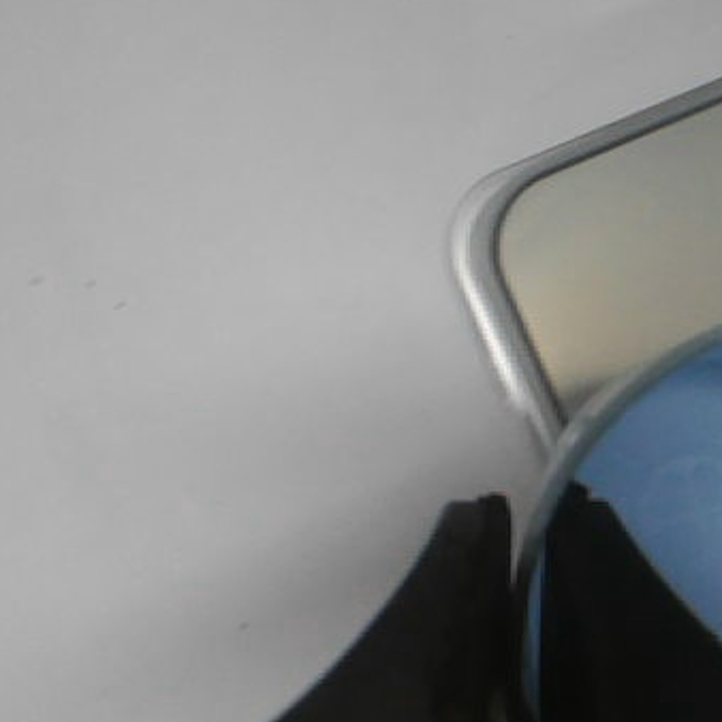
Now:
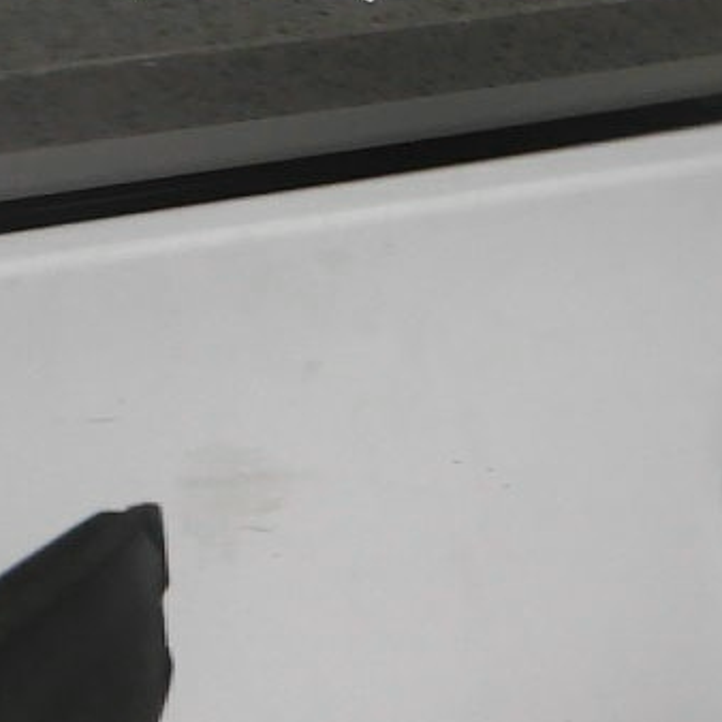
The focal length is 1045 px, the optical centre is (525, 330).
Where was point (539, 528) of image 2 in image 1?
[179, 351]
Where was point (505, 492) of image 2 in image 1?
[119, 305]
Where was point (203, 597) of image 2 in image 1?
out of view
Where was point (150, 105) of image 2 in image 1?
out of view
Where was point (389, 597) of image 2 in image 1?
out of view
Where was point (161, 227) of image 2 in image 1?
out of view
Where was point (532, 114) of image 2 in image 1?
out of view
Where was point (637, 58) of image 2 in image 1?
out of view
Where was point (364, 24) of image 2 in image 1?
out of view
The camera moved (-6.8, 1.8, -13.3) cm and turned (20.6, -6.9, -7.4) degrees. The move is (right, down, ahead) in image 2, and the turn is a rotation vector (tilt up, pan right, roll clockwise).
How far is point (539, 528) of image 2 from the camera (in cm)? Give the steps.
In image 1: (179, 351)
Lens distortion: small
Corrected for the turn = (179, 351) rotated by (-20.6, 6.9, 7.4) degrees = (272, 699)
Disparity in x = 272 - 539 = -267 px
Pixels from centre = 272 - 525 = -253 px
Depth = (focal length · move right - pixels from centre · move ahead) / disparity = (1045 · (-6.8) - (-253) · (-13.3)) / (-267) = (-7106 - 3364.9) / (-267) = -10470.9 / (-267) = 39.2 cm
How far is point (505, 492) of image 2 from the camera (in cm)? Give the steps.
In image 1: (119, 305)
Lens distortion: small
Corrected for the turn = (119, 305) rotated by (-20.6, 6.9, 7.4) degrees = (225, 641)
Disparity in x = 225 - 505 = -280 px
Pixels from centre = 225 - 525 = -300 px
Depth = (focal length · move right - pixels from centre · move ahead) / disparity = (1045 · (-6.8) - (-300) · (-13.3)) / (-280) = (-7106 - 3990) / (-280) = -11096 / (-280) = 39.6 cm
